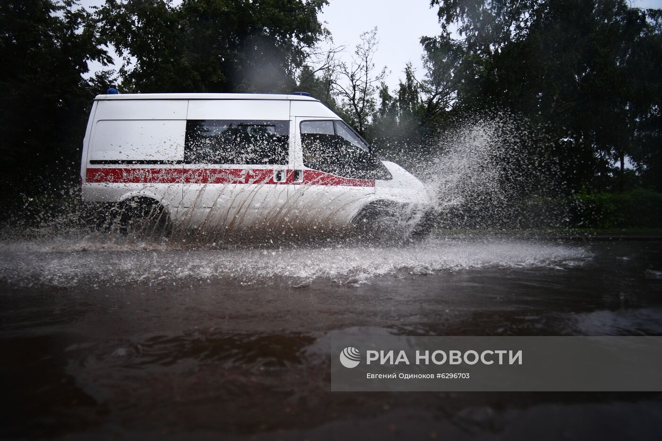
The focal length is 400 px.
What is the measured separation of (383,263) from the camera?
3.99 meters

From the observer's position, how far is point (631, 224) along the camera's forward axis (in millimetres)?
13609

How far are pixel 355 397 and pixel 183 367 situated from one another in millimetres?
659

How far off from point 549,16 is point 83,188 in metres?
18.7

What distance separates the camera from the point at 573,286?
3145mm

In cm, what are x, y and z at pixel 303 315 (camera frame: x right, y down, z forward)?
(-15, 52, 217)

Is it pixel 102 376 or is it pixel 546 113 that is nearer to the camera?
pixel 102 376

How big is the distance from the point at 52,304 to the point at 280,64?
797 inches

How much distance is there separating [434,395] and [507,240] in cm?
736

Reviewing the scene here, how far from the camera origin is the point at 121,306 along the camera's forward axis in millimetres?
2346

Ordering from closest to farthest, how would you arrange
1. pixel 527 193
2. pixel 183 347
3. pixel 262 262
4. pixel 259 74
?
pixel 183 347
pixel 262 262
pixel 527 193
pixel 259 74

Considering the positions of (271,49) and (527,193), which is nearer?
(527,193)

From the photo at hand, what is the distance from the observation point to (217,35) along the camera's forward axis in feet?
64.2

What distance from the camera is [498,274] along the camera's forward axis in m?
3.62

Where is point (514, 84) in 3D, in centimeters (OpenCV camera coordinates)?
(762, -565, 1650)

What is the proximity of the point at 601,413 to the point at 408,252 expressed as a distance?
385cm

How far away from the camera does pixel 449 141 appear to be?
14.9m

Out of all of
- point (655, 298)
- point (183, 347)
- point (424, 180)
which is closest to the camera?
point (183, 347)

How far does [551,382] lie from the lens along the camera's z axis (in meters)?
1.41

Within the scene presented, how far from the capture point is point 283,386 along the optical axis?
1364 millimetres

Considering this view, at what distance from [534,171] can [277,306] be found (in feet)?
50.2

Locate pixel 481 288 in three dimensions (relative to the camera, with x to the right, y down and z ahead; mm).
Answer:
(1113, 505, 2951)

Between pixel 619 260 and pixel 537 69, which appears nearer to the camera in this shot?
pixel 619 260
